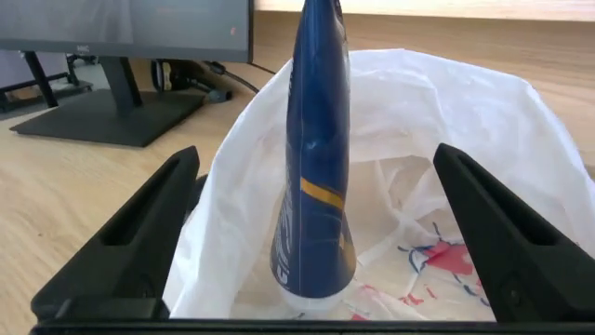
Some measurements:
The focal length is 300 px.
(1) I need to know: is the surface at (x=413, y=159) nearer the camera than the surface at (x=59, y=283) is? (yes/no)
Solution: No.
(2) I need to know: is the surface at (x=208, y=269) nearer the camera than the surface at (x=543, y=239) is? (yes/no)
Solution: No.
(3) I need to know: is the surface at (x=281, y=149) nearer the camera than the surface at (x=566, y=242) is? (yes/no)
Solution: No.
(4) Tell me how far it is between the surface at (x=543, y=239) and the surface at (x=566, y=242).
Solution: 0.004 meters.
